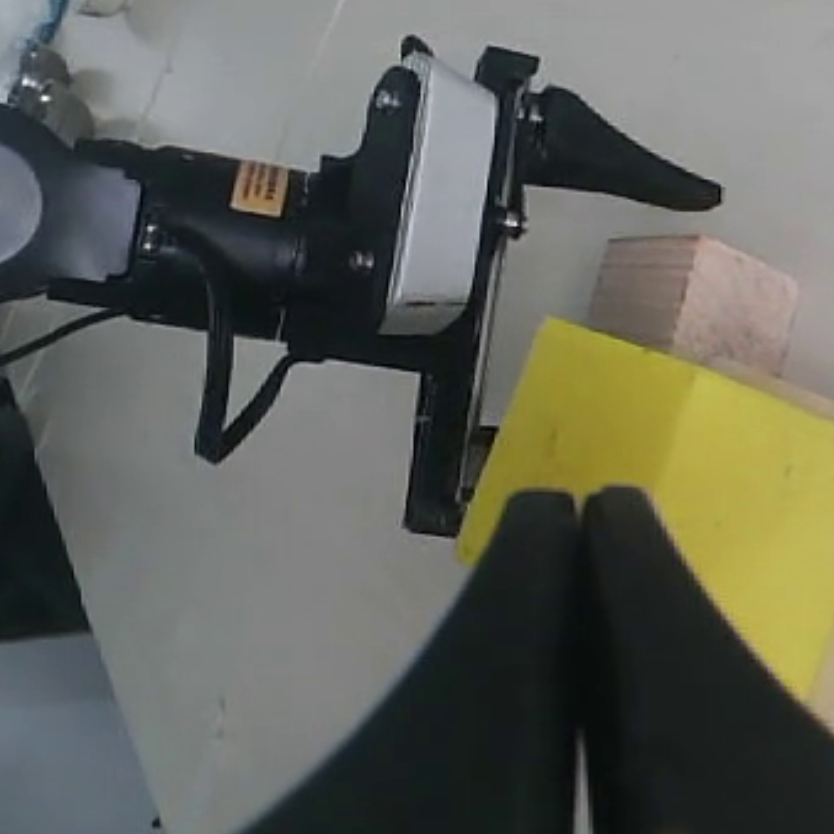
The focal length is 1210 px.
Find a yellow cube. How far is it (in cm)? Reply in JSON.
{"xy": [761, 488], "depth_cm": 24.6}
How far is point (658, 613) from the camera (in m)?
0.091
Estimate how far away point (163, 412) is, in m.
0.899
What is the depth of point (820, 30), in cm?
46.1
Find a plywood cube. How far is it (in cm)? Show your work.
Position in the image: (685, 296)
Edges: (602, 272), (790, 322)
Size in the image = √((790 − 602)² + (322 − 272)²) = 195 px
Real size ≈ 6.7 cm
Distance = focal length × real size / size in the image = 1210 × 6.7 / 195 = 41.6 cm
